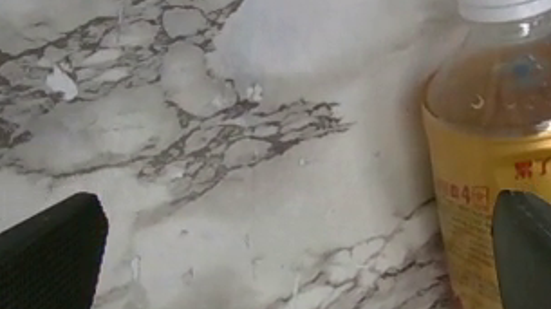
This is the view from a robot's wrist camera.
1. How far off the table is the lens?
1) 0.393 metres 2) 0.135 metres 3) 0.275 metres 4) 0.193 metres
4
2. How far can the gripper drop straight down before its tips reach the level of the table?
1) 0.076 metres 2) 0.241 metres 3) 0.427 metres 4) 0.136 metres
1
